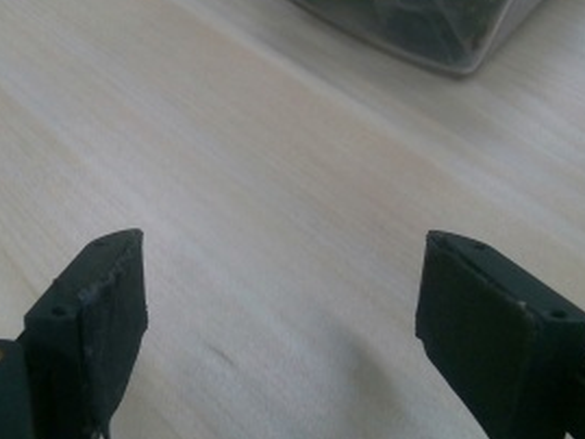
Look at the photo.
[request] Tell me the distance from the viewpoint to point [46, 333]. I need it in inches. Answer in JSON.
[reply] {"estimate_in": 2.4}
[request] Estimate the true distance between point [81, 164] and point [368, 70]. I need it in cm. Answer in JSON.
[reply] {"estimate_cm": 11.3}
